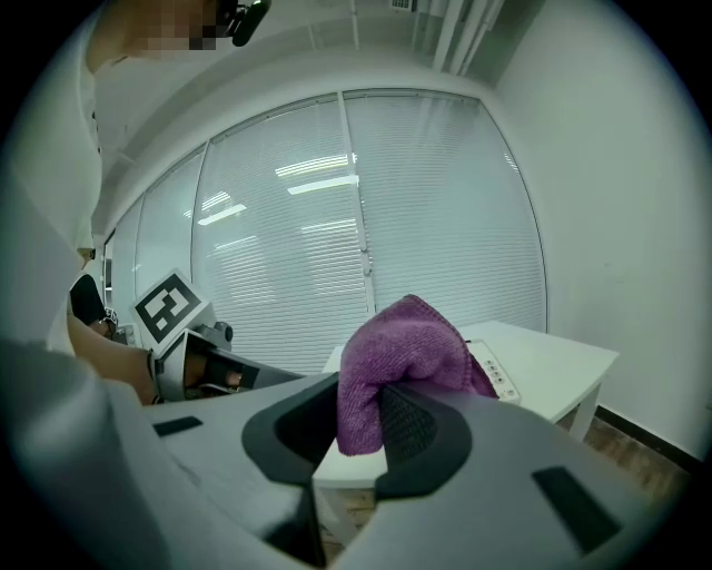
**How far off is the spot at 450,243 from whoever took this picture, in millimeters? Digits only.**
760

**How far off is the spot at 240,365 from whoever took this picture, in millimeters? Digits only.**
108

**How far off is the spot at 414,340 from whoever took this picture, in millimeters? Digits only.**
84

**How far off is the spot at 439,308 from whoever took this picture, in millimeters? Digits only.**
767

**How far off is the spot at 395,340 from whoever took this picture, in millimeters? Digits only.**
85

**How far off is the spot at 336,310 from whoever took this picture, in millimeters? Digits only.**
786

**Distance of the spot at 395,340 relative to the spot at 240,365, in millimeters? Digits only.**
118

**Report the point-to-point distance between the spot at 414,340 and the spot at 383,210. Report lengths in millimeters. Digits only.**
805

